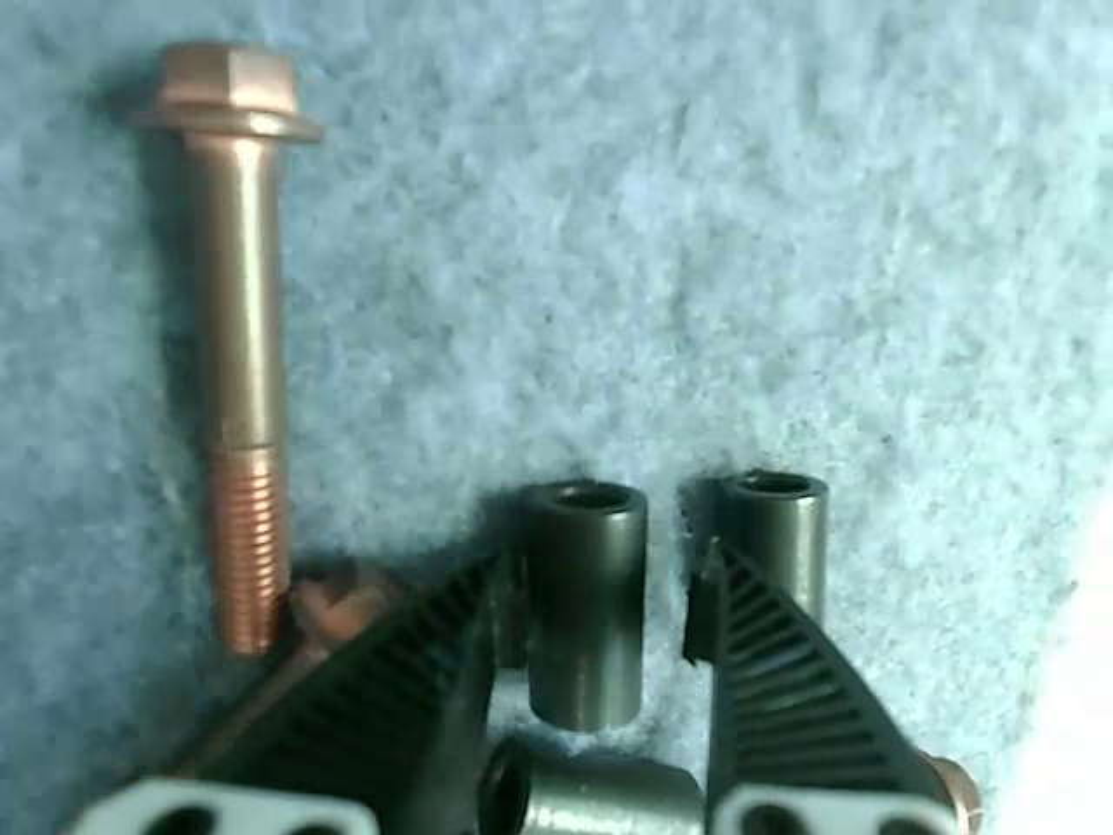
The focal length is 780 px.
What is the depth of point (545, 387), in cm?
12.0
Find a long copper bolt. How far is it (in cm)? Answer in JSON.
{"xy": [246, 348], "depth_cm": 9.5}
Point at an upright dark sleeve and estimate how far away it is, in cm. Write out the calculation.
Position in the image: (586, 601)
Edge pixels: (585, 480), (585, 731)
Size in the image = 731 - 480 = 251 px
Real size ≈ 3.7 cm
Depth = focal length * real size / size in the image = 780 * 3.7 / 251 = 11.5 cm
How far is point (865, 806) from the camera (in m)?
0.072
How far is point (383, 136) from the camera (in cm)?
10.4
